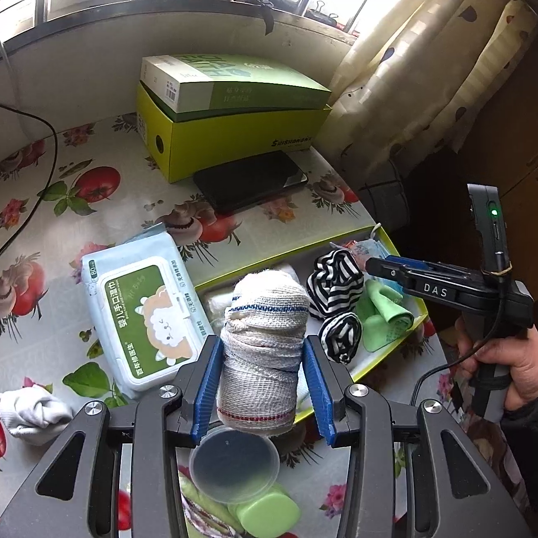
Suppose a life-size photo of the white woven cloth @ <262, 333> is scaled to the real-world size of the black phone. Does it get enlarged? Yes.
To get the yellow-green box @ <184, 148> out of the picture by the longest sideways route, do I slide it right or left? Right.
Suppose a half-photo thumbnail must include the part of the yellow-green box @ <184, 148>. Which half, left or right, should it show? Left.
Would placing the white woven cloth @ <262, 333> require less free space than placing the black phone? Yes.
